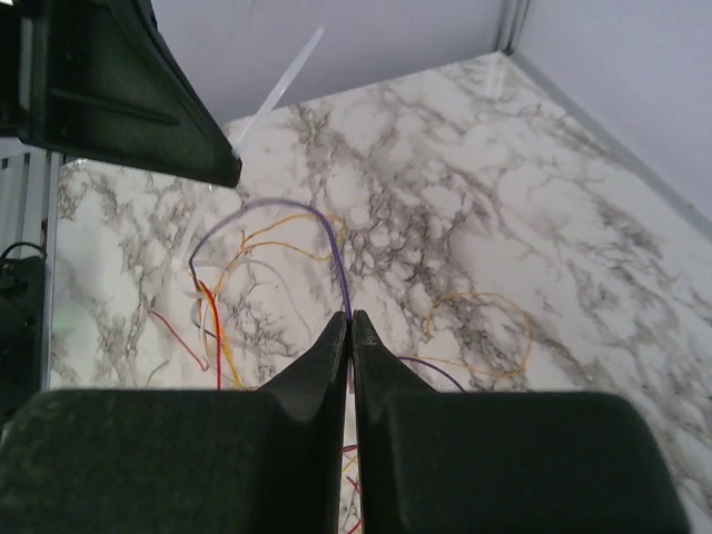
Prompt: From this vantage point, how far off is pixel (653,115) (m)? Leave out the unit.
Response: 0.543

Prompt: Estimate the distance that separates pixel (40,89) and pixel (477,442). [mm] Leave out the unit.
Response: 210

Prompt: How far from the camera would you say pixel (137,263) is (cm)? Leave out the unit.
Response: 49.7

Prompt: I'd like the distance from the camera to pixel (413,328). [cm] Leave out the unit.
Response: 43.4

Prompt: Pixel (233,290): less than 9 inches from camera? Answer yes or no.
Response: No.

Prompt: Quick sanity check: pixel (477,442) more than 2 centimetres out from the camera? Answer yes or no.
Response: Yes.

